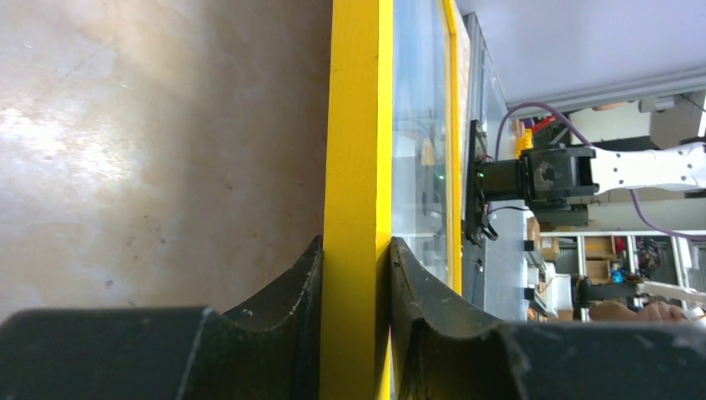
Give the 3D distance separating the spot at pixel <556, 20> and the spot at pixel <276, 25>. Report lengths in mm. Roughly is fine. Answer in a sentence.
It's about 622 millimeters.
Given the spot at pixel <416, 347> and the spot at pixel <556, 20>, return the one closer to the camera. Tell me briefly.
the spot at pixel <416, 347>
What depth would a depth sensor at the camera report for the spot at pixel <409, 307>, in mm? Roughly is fine. Tell me briefly.
86 millimeters.
What depth would a depth sensor at the camera report for the spot at pixel <318, 18>, in mm? Roughly is fine. Answer in a sentence.
It's roughly 247 millimeters from the lens.
For this image, determine the depth of the spot at pixel <276, 25>. Report lengths in mm. Roughly is fine. Tell me briefly.
Looks like 211 millimeters.
Depth-wise, how much farther is the spot at pixel <51, 163> than the spot at pixel <488, 362>, in mm? Roughly is fine. Tell me briefly.
72 millimeters behind.
How long would a straight line from the spot at pixel <416, 347> to the spot at pixel <409, 307> be, in mm? Roughly is fine. Tell me briefly.
Somewhere around 11 millimeters.
